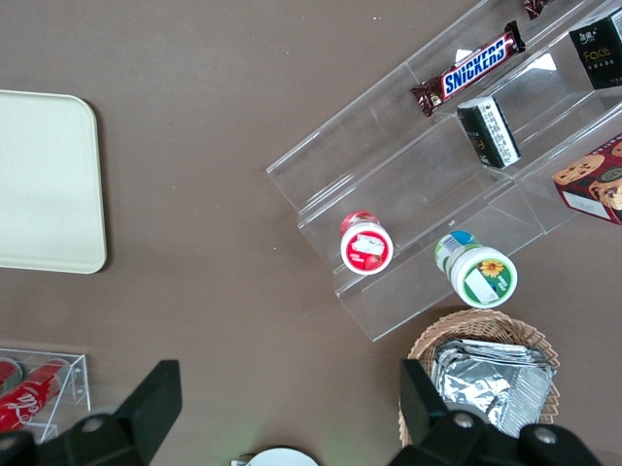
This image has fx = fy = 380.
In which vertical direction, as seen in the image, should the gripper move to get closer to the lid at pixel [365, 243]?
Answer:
up
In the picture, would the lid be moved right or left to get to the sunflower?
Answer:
right
